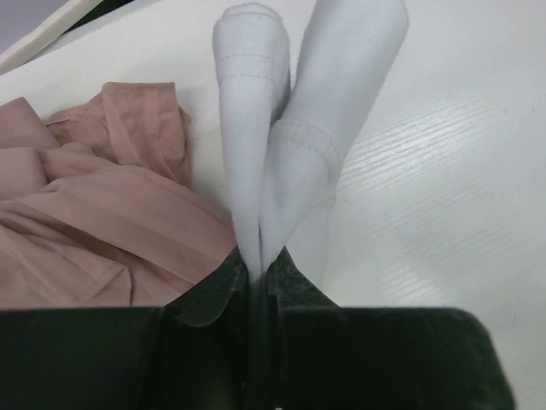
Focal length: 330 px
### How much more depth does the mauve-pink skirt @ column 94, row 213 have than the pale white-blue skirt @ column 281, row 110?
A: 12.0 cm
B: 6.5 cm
B: 6.5 cm

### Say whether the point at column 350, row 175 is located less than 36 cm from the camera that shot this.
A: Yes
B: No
A: Yes

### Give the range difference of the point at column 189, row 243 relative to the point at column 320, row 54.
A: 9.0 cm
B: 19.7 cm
A: 9.0 cm

